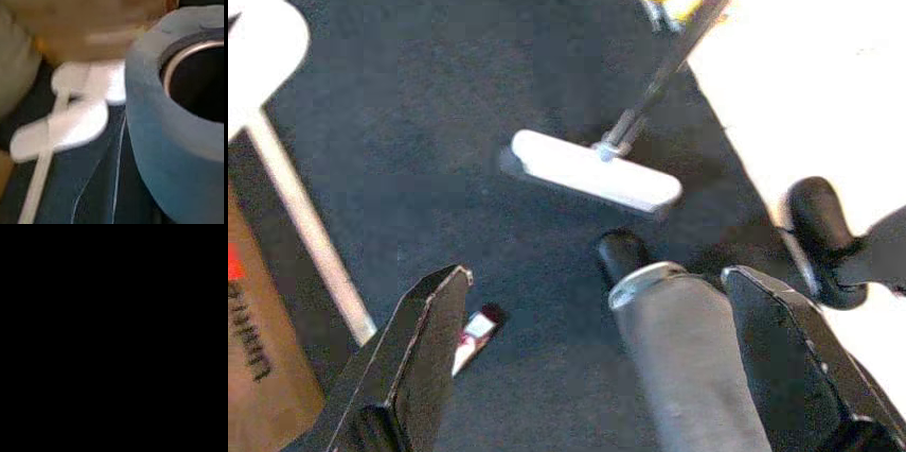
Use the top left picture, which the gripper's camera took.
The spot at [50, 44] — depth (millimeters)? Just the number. 1169
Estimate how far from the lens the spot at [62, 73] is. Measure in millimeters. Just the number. 1224
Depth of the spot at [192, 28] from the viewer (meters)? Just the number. 0.069
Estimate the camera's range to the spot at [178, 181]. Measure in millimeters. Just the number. 65
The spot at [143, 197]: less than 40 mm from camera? no
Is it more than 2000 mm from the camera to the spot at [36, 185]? no
